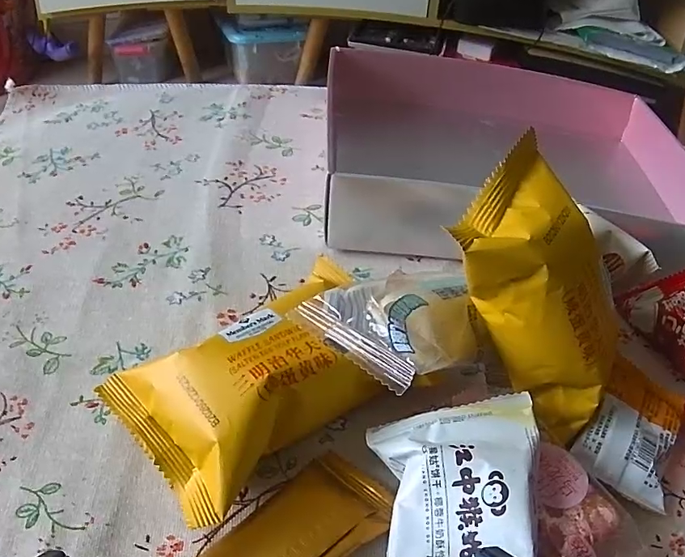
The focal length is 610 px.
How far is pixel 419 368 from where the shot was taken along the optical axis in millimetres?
186

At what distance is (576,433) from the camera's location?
22.8 cm

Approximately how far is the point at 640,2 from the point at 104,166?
122.2 cm

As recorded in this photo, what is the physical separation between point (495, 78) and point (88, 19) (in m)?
0.996

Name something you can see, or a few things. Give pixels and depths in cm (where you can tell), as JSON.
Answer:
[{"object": "empty pink-lined box", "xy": [517, 126]}, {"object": "white packet", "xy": [460, 499], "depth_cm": 18.5}]

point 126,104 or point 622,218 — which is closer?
point 622,218

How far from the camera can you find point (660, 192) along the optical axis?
408mm

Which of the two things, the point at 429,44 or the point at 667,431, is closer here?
the point at 667,431

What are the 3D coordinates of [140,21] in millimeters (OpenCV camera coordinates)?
(-407, -572, 1169)

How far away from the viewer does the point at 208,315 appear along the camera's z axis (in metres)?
0.281

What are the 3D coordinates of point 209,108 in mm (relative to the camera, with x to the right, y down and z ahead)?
(-98, -133, 446)

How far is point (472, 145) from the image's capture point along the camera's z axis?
1.395ft

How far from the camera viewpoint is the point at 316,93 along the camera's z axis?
47.6cm

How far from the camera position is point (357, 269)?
1.035 ft

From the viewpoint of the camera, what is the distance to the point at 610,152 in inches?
17.84

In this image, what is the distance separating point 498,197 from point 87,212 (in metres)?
0.246

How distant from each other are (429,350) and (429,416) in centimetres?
3.0
